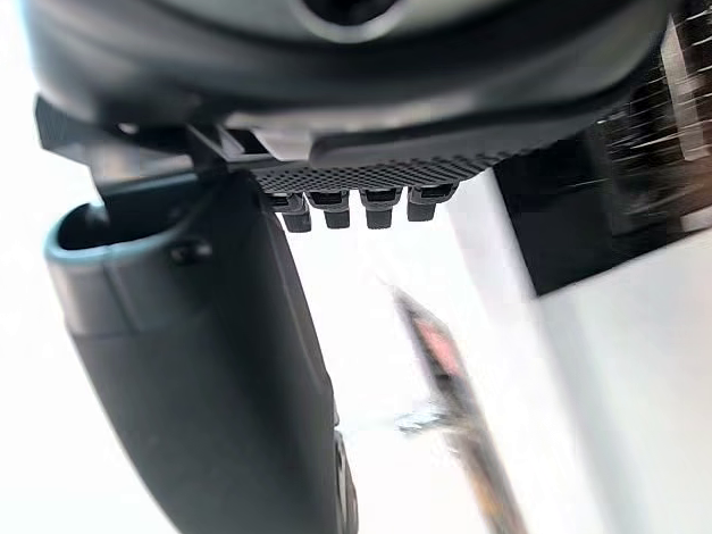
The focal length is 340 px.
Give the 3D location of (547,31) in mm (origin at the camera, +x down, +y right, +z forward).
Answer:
(-27, 22, 40)

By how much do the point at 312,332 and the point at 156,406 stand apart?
3.4 cm

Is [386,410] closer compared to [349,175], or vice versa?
[349,175]

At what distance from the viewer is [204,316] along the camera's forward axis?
5.0 centimetres

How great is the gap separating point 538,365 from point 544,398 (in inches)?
1.00

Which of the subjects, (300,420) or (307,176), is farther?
(307,176)

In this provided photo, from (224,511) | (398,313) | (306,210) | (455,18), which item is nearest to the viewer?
(455,18)

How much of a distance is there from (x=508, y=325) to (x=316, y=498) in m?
0.195

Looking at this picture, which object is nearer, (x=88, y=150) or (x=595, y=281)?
(x=88, y=150)

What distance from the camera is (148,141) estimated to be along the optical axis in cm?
4.9

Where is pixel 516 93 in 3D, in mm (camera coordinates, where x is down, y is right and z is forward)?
(-23, 21, 45)

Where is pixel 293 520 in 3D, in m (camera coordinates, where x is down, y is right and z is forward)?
(0.052, -0.013, 0.069)

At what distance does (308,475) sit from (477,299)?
7.33 inches

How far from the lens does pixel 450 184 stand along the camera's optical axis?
10.6cm

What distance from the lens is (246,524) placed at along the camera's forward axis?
0.213ft

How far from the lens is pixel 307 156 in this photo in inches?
2.47

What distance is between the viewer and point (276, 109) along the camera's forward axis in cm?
4.6

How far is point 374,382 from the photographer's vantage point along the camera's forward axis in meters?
0.833

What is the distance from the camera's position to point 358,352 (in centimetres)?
82.4

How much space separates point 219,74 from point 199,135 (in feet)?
0.038

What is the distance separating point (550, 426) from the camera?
9.48 inches

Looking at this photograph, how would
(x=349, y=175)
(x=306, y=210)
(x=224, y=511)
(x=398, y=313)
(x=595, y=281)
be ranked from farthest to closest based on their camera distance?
1. (x=398, y=313)
2. (x=595, y=281)
3. (x=306, y=210)
4. (x=349, y=175)
5. (x=224, y=511)
